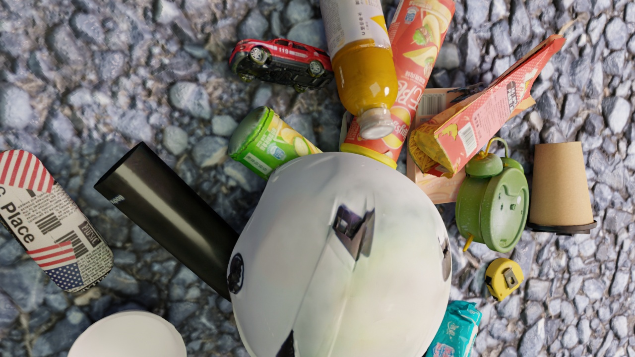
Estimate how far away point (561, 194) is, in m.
0.63
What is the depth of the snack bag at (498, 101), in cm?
56.9
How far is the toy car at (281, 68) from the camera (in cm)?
51.6
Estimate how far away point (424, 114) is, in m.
0.61
